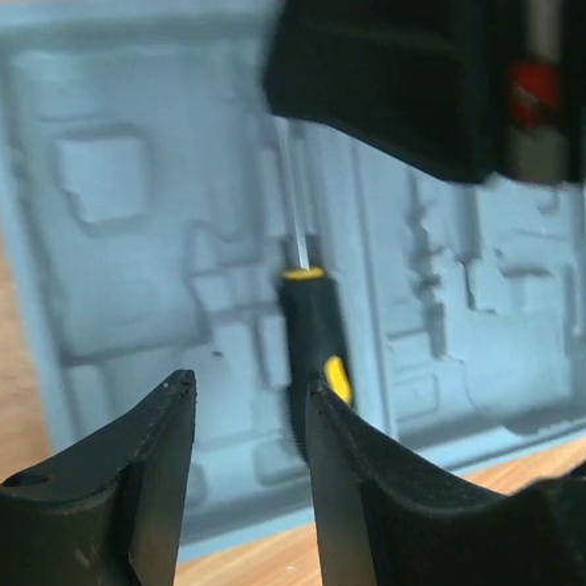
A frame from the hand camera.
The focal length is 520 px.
Left/right offset of the black-and-yellow screwdriver at 316,333 with respect to the end effector, in inches? Round it. Reply in plain English. Roughly 1 in to the right for the black-and-yellow screwdriver at 316,333.
Robot, is the open grey tool case at 125,279 under 1 in from your finger tips? True or false? False
Camera-to-black-and-yellow screwdriver at 316,333 range, in inches? Round it. Tell me briefly. Close to 8 in.
